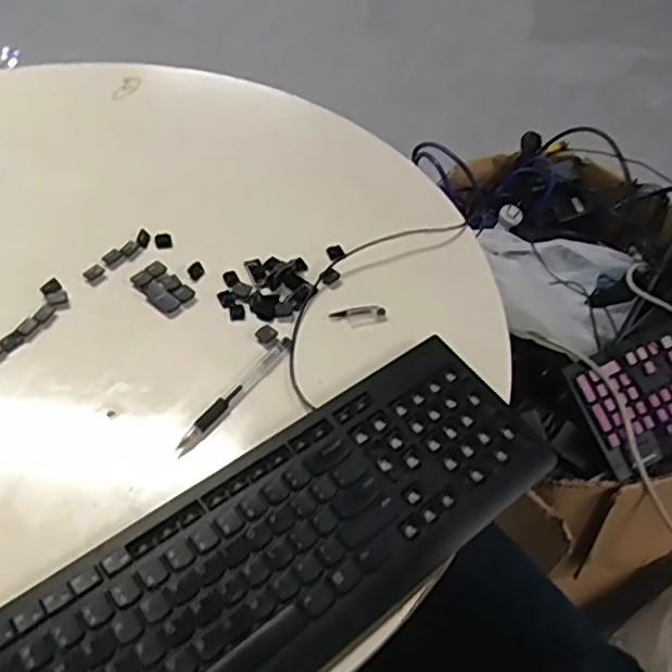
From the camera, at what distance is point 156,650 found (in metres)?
0.42

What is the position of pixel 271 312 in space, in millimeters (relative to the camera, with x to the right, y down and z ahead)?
(-57, -21, 608)

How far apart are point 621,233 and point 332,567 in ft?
2.92

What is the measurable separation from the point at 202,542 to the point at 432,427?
0.19m

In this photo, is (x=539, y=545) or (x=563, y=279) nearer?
(x=539, y=545)

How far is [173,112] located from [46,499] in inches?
18.61

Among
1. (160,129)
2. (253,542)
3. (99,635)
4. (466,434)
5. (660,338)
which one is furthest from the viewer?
(660,338)

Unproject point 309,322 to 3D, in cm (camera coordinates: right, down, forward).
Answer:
(-2.3, -1.2, 60.6)

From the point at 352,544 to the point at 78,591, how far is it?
0.574 ft

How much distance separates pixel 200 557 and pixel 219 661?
0.06 meters

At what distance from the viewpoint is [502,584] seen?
24.54 inches

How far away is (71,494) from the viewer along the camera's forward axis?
48.8 cm

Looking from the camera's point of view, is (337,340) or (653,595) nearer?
(337,340)

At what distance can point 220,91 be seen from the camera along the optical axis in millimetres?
784

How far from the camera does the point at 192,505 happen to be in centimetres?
47.7

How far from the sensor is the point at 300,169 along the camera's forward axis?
70.4cm

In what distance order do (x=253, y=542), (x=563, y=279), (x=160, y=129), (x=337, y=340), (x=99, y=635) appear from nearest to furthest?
(x=99, y=635) < (x=253, y=542) < (x=337, y=340) < (x=160, y=129) < (x=563, y=279)

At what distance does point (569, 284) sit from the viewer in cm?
98.1

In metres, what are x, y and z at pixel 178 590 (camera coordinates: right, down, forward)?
(-0.099, 0.160, 0.438)

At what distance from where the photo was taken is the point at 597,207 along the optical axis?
1.14 meters

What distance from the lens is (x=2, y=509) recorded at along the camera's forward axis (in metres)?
0.47

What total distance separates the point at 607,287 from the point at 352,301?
0.62m

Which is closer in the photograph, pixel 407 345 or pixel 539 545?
pixel 407 345
